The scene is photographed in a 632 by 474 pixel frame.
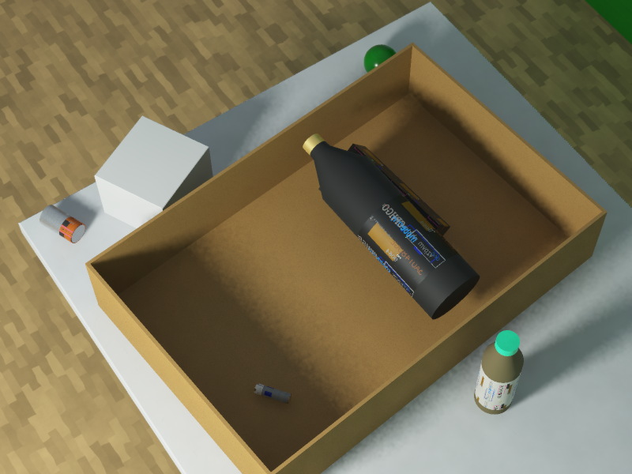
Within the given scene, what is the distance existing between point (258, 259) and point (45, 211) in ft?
1.06

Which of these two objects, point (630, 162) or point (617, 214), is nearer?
point (617, 214)

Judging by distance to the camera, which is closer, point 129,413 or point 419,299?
point 419,299

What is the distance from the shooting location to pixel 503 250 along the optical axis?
73.21 inches

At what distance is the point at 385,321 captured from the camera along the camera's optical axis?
179.9 centimetres

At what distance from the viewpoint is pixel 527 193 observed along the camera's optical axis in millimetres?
1893

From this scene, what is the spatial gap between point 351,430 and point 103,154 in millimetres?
1262

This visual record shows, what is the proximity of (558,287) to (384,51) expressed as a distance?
0.47 meters

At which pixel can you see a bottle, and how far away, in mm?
(392, 228), 1727 mm

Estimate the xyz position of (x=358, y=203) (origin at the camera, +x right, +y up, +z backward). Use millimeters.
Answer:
(58, 46, -1746)

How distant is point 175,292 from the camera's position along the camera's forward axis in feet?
5.99

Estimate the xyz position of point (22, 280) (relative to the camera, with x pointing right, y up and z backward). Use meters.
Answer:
(-0.593, -0.087, -2.562)

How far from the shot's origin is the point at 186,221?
181.4cm

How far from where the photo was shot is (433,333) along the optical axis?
178.8 centimetres

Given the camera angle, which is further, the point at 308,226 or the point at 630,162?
the point at 630,162

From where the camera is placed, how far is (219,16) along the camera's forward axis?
2.92m

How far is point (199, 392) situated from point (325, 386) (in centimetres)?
20.8

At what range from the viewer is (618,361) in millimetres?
1767
